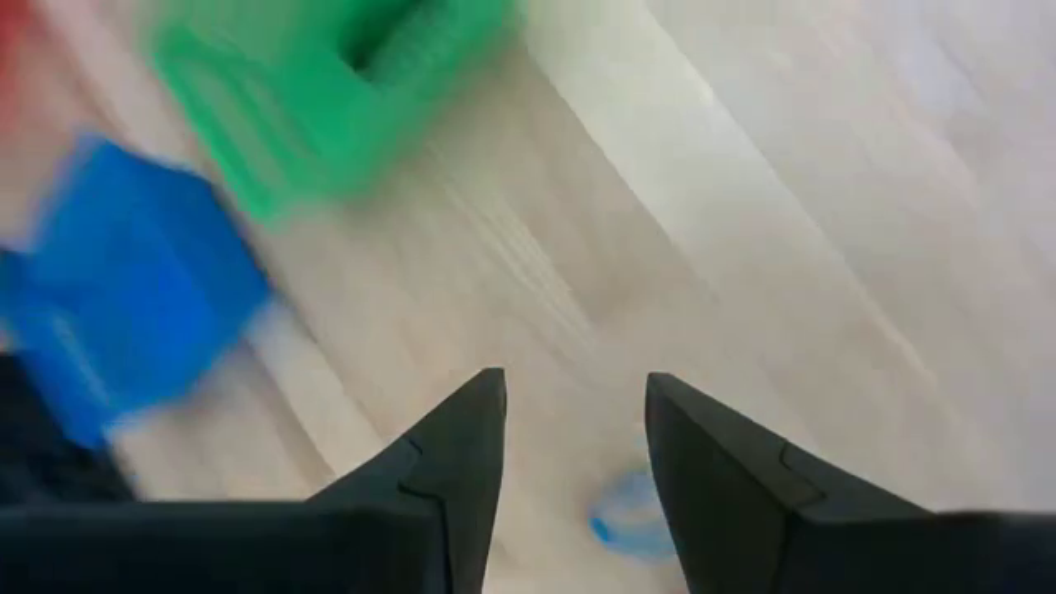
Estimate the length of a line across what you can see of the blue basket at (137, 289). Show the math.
Actual size: about 13.4 cm
Edge pixels: (59, 182), (188, 390)
Apparent size = sqrt((188 - 59)^2 + (390 - 182)^2) = 245 px
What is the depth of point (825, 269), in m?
0.197
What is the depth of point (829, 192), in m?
0.193
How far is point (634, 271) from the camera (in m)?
0.225
